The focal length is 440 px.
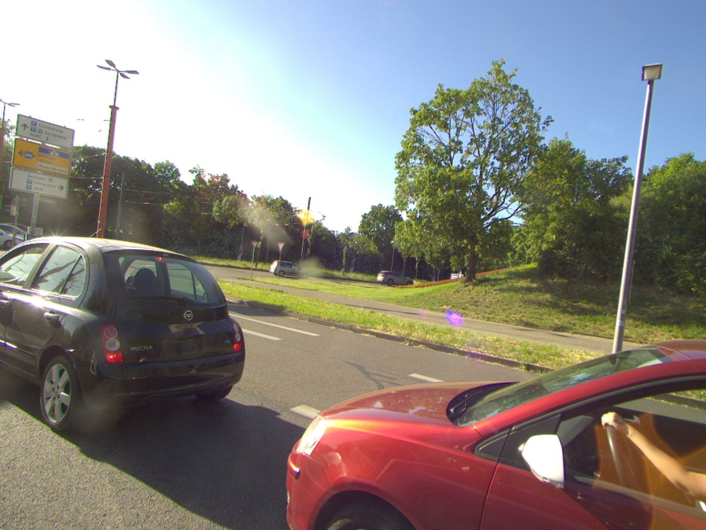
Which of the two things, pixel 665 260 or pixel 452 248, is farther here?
pixel 452 248

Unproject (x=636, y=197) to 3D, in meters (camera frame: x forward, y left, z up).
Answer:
(9.16, -6.02, 1.37)

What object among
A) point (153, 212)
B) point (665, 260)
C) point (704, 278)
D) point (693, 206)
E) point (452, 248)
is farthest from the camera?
point (153, 212)

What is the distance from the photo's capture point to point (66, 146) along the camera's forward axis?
69.3 feet

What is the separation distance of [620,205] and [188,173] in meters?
68.6

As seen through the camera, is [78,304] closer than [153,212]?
Yes

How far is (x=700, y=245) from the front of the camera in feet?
56.9

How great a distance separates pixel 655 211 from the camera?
61.3 ft

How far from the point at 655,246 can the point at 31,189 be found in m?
27.8

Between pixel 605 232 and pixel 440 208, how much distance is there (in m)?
7.71

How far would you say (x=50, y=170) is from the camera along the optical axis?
2077 centimetres

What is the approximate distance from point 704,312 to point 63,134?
28054 millimetres

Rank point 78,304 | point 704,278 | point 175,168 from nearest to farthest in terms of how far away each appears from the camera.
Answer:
point 78,304 → point 704,278 → point 175,168

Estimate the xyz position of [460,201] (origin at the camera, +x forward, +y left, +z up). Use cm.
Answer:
(2462, -612, 347)

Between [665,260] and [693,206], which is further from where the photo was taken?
[693,206]

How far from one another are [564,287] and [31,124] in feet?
83.0

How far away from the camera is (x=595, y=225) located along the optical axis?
20432 millimetres

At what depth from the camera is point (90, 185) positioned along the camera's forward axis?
64.1 m

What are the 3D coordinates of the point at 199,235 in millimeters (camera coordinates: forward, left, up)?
(71600, 24992, 4658)

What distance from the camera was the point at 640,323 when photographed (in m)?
15.4

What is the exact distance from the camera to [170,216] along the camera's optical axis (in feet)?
227

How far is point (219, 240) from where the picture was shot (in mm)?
74909

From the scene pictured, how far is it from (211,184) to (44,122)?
183ft
